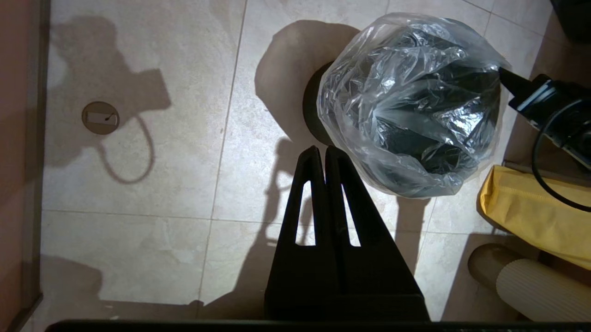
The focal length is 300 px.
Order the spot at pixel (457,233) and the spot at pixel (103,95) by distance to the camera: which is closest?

spot at pixel (103,95)

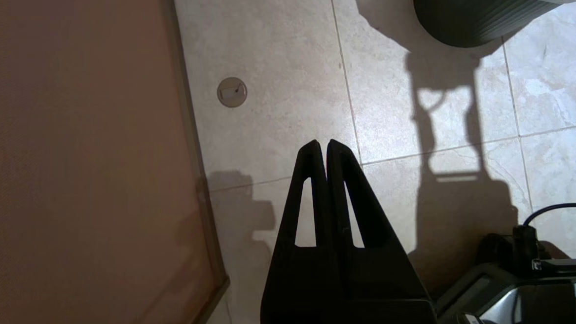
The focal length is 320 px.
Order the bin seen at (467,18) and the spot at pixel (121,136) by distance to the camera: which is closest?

spot at pixel (121,136)

